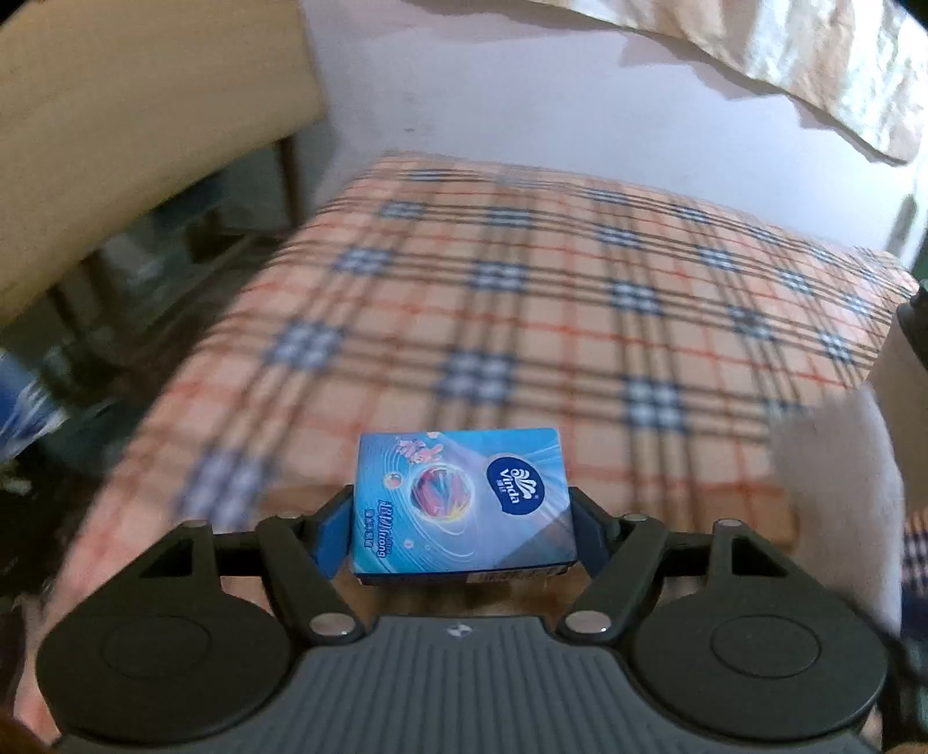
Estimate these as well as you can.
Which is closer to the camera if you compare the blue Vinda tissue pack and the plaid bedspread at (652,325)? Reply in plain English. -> The blue Vinda tissue pack, I think.
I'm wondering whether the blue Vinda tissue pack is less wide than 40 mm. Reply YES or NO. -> NO.
